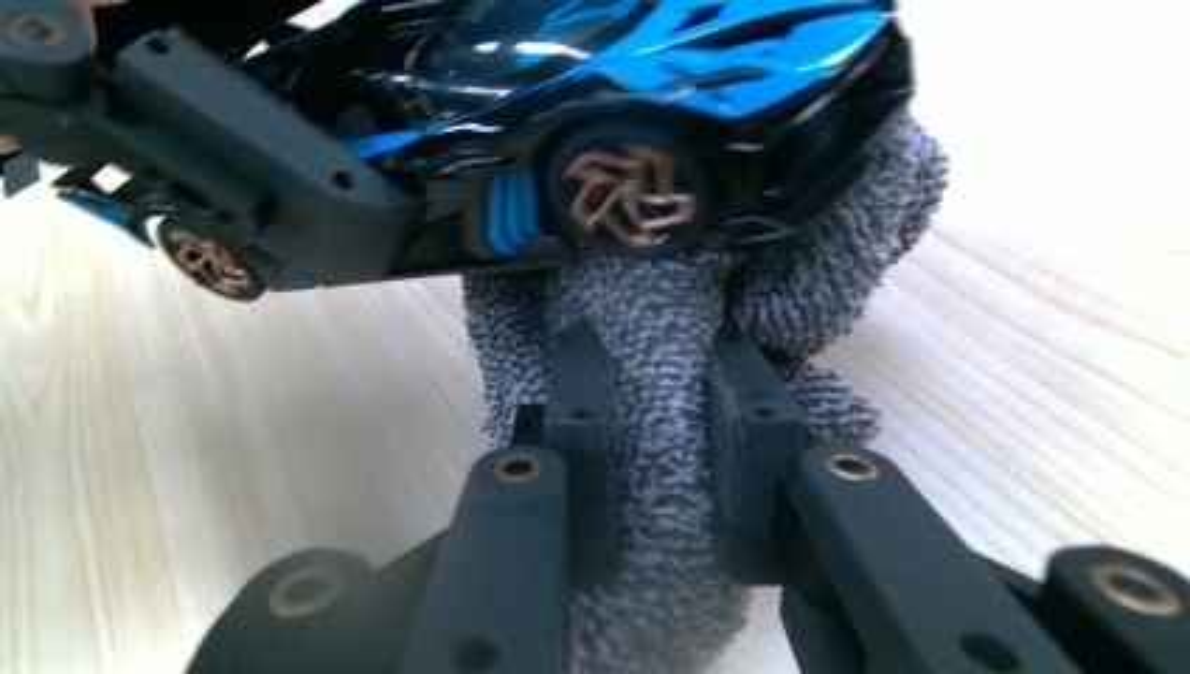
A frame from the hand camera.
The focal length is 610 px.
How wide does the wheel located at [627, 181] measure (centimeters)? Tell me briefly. I'd estimate 2.1 centimetres.
